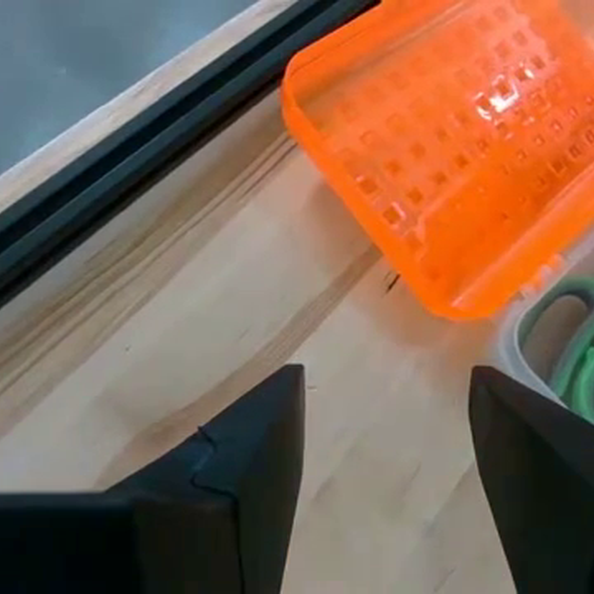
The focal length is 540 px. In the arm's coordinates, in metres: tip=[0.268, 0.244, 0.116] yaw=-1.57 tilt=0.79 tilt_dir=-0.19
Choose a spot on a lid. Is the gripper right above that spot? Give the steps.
Lid: pixel (476, 134)
Spot straight below the gripper: (318, 464)
Gap right in the picture ≈ 0.075 m
Gap up in the picture ≈ 0.163 m
Picture right, in the arm's axes = (cos(yaw), sin(yaw)) = (cos(-1.57), sin(-1.57)) = (0.001, -1.000)
Picture up, in the arm's axes = (-sin(yaw), cos(yaw)) = (1.000, 0.001)
Move = gap right · picture right + gap up · picture up = 0.075 · (0.001, -1.000) + 0.163 · (1.000, 0.001) = (0.163, -0.075) m
Target = tip + move = (0.268, 0.244) + (0.163, -0.075) = (0.431, 0.169) m
Length of the move = √(0.163² + (-0.075)²) = 0.179 m
Lined up (within 0.02 m)? 0.179 ≥ 0.02, so no
